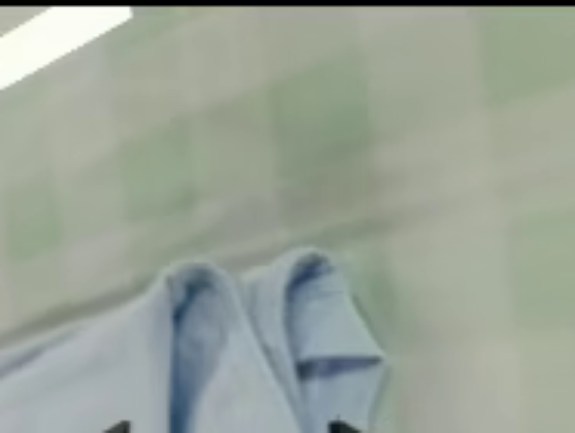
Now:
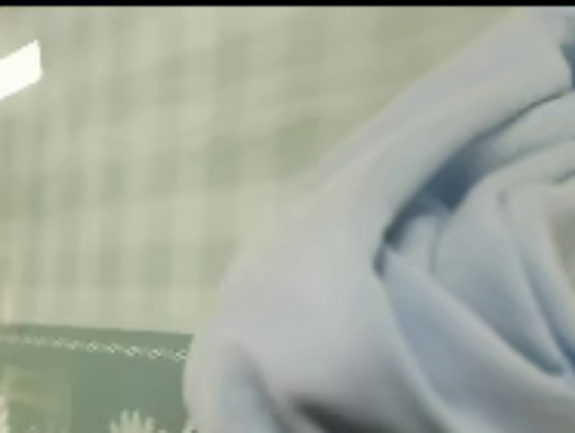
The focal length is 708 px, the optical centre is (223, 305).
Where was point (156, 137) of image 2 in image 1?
out of view
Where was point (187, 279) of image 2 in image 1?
out of view
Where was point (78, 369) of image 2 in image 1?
out of view
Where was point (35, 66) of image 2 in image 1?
out of view
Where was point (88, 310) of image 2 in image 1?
out of view
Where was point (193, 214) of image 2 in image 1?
out of view
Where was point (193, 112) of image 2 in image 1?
out of view
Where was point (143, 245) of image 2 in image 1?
out of view
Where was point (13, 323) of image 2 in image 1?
out of view
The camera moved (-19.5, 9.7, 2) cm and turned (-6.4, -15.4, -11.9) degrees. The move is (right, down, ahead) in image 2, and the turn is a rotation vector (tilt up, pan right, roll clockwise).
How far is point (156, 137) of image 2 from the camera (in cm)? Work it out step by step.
In image 1: out of view, so can't triangulate
Depth by eye ≈ 62.7 cm
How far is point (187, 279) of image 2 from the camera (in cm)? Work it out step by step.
In image 1: out of view, so can't triangulate
Depth by eye ≈ 59.4 cm
